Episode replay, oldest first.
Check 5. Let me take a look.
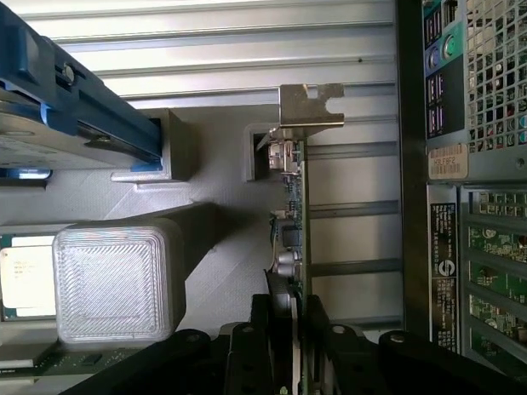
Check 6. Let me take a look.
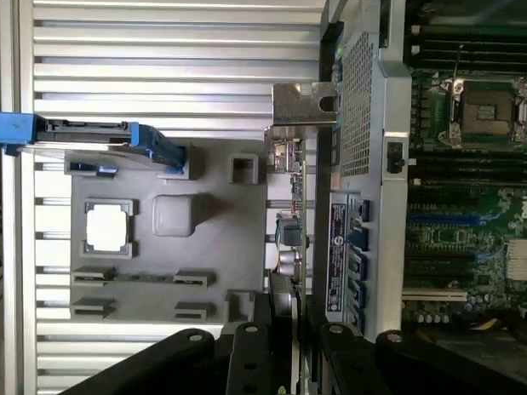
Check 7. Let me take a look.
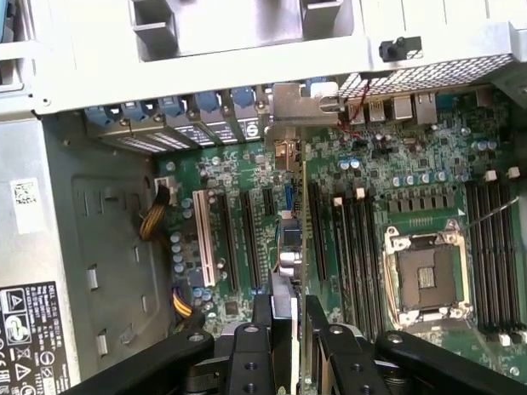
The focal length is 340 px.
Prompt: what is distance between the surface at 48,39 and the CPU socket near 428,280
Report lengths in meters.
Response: 0.429 m

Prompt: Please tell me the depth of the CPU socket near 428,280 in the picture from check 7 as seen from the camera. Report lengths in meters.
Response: 0.306 m

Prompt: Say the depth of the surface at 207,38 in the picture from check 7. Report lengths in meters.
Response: 0.319 m

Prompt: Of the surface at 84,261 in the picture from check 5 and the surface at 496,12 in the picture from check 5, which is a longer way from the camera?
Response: The surface at 496,12 in the picture from check 5

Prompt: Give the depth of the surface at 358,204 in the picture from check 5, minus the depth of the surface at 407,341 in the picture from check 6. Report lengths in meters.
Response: 0.126 m

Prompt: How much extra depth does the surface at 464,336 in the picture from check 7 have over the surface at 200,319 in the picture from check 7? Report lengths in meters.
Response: 0.057 m

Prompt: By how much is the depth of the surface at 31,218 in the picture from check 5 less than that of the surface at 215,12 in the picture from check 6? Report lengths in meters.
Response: 0.165 m

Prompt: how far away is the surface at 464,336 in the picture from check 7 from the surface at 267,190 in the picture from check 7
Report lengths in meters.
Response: 0.228 m

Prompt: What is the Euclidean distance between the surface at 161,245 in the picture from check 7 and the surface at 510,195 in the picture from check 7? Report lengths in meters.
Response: 0.318 m

